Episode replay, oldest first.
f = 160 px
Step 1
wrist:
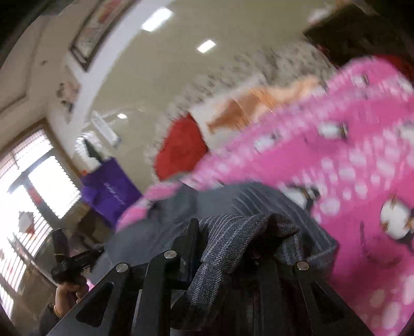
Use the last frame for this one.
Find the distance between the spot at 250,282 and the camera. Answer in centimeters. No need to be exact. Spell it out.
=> seven centimetres
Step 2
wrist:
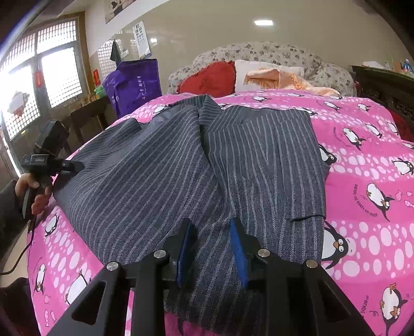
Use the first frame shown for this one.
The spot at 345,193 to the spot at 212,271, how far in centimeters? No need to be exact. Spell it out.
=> twelve centimetres
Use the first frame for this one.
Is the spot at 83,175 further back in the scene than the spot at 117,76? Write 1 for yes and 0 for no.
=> 1
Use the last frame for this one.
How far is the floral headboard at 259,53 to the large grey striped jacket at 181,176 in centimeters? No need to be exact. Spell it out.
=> one hundred three centimetres
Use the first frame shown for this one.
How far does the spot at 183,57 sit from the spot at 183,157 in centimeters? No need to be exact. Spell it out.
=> seventy-six centimetres
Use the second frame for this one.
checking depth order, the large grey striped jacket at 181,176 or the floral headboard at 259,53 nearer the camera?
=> the large grey striped jacket
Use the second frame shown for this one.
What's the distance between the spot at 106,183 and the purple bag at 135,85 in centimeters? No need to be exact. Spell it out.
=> seventy-seven centimetres
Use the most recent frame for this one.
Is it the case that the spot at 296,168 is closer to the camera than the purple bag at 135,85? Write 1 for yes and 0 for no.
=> 1
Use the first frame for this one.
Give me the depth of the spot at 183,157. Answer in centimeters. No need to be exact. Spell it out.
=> seventy-nine centimetres
